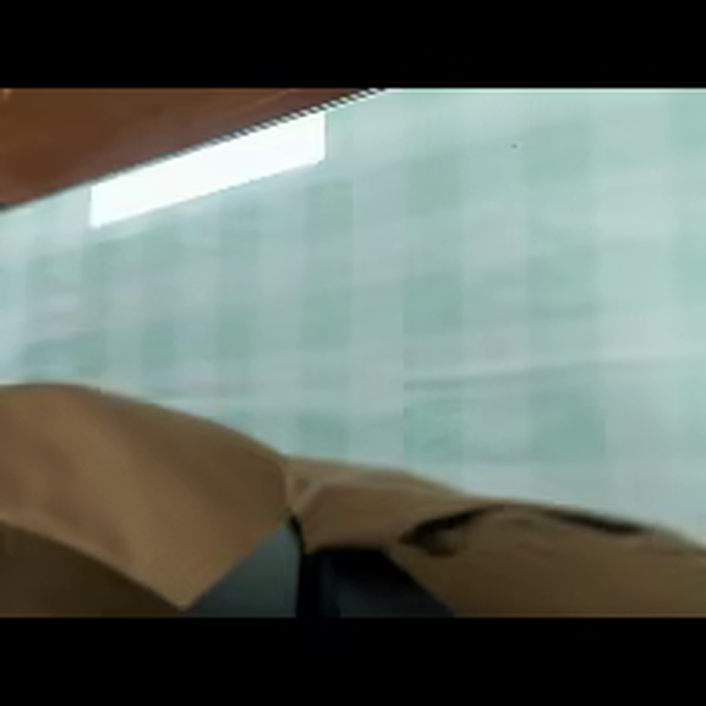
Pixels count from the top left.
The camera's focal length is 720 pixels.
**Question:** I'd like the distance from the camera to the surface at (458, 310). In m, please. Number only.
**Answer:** 0.446

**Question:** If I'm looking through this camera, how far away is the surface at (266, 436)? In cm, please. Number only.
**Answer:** 50.0

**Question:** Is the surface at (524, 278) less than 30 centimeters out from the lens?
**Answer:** Nope

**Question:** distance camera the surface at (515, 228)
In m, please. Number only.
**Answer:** 0.436

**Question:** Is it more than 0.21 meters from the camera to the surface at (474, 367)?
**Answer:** Yep

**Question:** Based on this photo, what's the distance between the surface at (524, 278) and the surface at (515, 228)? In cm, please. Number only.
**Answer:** 3.3

